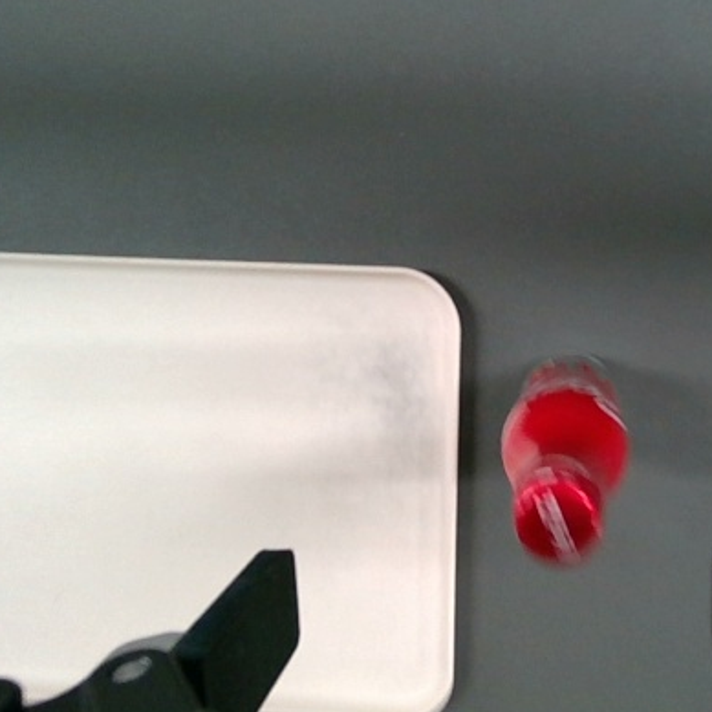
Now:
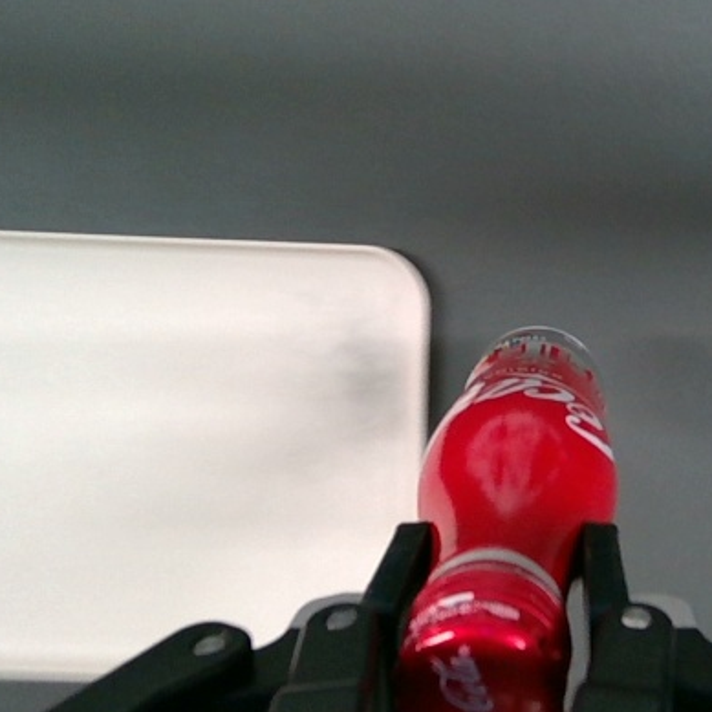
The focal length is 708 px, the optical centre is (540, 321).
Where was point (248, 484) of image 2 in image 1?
[278, 511]
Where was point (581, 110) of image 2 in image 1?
[620, 125]
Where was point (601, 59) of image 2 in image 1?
[641, 71]
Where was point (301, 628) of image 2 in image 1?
on the gripper
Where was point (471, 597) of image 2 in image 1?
moved
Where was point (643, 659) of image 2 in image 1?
on the gripper
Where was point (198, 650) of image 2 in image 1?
on the gripper
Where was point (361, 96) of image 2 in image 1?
[393, 113]
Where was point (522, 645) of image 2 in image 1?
moved
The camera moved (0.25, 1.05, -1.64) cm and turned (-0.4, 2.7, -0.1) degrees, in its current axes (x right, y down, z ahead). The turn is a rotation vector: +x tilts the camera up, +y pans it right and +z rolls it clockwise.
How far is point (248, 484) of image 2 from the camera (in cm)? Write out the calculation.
In image 1: (278, 511)
Lens distortion: small
Corrected for the turn = (278, 511) rotated by (0.4, -2.7, 0.1) degrees = (240, 509)
Parallax in y = 509 − 484 = 25 px
Pixels from centre = 509 − 321 = 188 px
Depth = (focal length × move down − pixels from centre × move ahead) / parallax = (708 × 1.05 − 188 × (-1.64)) / 25 = (743.4 − (-308.32)) / 25 = 1051.72 / 25 = 42.1 cm
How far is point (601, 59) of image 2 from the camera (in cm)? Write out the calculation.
In image 1: (641, 71)
Lens distortion: small
Corrected for the turn = (641, 71) rotated by (0.4, -2.7, 0.1) degrees = (608, 67)
Parallax in y = 67 − 59 = 8 px, too small to triangulate
Depth ≈ 40.2 cm
